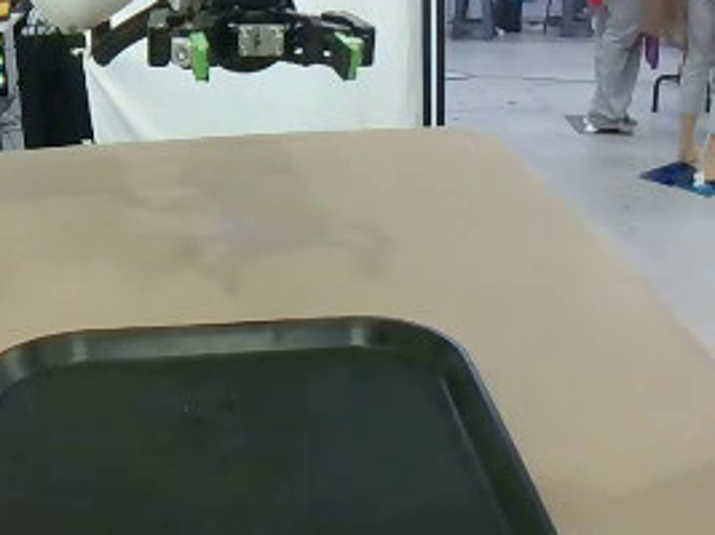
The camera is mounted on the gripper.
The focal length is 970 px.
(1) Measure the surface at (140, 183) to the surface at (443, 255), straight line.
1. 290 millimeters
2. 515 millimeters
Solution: 1
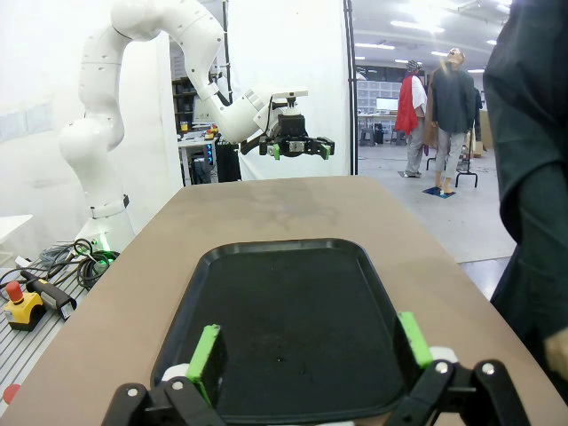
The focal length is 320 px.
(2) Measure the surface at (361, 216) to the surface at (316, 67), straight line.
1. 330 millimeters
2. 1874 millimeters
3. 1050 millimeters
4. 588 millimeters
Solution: 2
